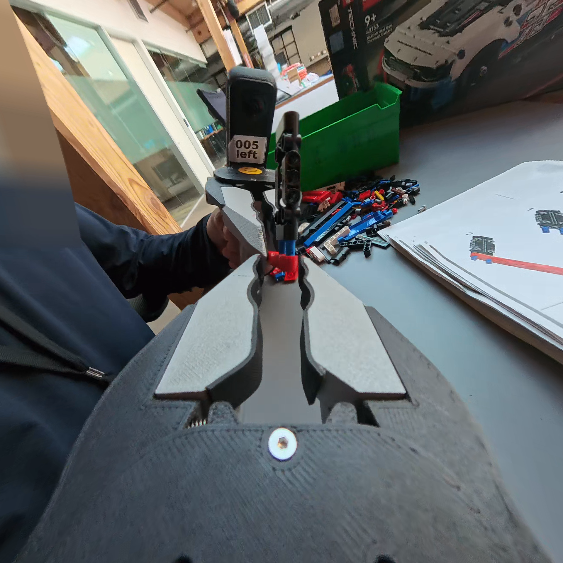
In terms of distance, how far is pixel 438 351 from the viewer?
17.4cm

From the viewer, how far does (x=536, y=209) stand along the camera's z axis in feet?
0.71

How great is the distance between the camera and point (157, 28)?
4434 millimetres

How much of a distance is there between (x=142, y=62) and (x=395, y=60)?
5.44m

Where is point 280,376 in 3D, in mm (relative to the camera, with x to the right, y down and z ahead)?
(-1, 86, 213)

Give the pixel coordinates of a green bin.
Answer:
[350, 137]

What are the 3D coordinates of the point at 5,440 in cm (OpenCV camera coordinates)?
(-22.5, 12.9, 19.2)

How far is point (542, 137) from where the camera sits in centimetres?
30.3

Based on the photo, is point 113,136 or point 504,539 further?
point 113,136

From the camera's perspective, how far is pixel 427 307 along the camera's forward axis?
0.20 meters

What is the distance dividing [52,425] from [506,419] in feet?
1.18

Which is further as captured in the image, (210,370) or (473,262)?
(473,262)

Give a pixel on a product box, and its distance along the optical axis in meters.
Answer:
(456, 45), 0.402 meters

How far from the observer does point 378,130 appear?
0.38 m

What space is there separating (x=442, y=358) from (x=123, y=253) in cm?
43.1

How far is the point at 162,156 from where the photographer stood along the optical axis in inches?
157.64

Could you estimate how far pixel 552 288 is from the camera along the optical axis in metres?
0.15

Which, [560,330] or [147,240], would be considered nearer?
[560,330]

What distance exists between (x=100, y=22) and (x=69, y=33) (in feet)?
1.69
